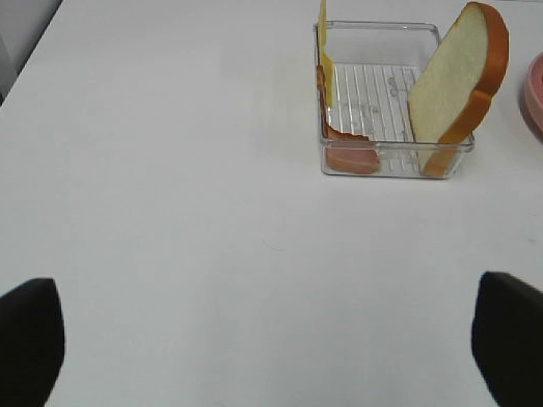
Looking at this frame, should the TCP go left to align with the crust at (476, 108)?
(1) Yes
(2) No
(2) No
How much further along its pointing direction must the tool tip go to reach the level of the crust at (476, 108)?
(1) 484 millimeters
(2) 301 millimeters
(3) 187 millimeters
(2) 301 millimeters
